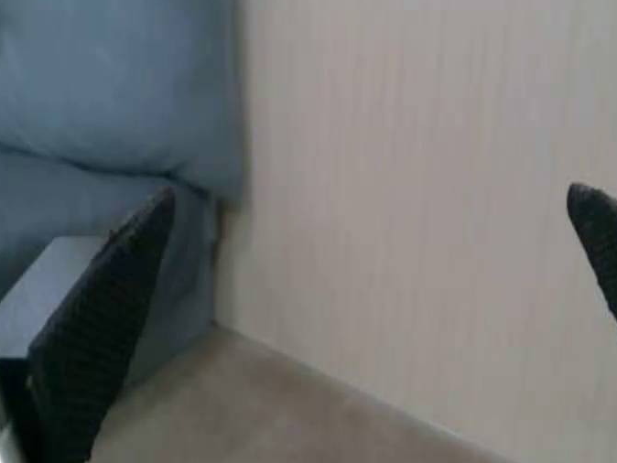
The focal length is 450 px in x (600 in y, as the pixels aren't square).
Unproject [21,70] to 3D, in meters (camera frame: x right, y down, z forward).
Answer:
(-0.589, -0.249, 0.931)

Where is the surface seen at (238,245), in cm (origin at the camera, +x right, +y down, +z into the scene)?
(-15.3, 2.3, 100.1)

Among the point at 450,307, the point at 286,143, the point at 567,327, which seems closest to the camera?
the point at 567,327

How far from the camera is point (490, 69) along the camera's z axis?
0.646m

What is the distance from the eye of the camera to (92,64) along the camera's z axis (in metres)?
0.856

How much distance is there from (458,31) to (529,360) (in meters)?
0.413

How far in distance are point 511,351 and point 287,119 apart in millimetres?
505

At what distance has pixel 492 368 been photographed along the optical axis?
75.8cm

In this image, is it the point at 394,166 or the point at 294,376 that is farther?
the point at 294,376

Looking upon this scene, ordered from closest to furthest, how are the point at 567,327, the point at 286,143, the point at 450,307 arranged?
the point at 567,327, the point at 450,307, the point at 286,143

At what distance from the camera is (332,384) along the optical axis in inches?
36.71

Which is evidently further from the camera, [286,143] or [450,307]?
[286,143]

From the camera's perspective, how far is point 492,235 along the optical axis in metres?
0.705

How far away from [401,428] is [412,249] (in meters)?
0.255

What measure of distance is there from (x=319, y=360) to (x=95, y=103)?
0.584 meters

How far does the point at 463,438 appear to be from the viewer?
817 mm

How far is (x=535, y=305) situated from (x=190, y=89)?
0.656 m

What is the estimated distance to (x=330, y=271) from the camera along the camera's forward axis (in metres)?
0.887

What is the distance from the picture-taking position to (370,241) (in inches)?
32.47

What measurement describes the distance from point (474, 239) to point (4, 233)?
27.39 inches

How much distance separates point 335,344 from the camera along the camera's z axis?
92.2 cm

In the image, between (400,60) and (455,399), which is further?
(455,399)

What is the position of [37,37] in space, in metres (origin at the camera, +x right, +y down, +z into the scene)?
(-0.547, -0.295, 0.913)
